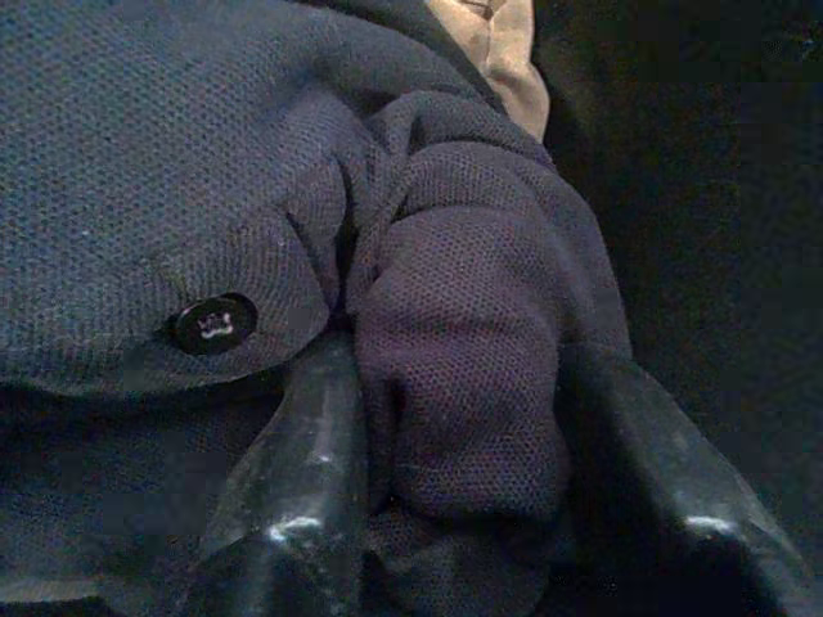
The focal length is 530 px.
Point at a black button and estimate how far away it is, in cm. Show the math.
Location: (212, 323)
Endpoints: (175, 345), (255, 307)
Size in pixels = √((255 - 175)² + (345 - 307)²) = 89 px
Actual size ≈ 1.2 cm
Distance from the camera = focal length · actual size / size in pixels = 530 · 1.2 / 89 = 7.1 cm
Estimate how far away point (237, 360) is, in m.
0.077
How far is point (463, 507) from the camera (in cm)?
7.5
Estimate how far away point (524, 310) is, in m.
0.080
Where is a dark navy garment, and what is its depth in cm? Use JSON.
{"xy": [463, 361], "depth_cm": 7.4}
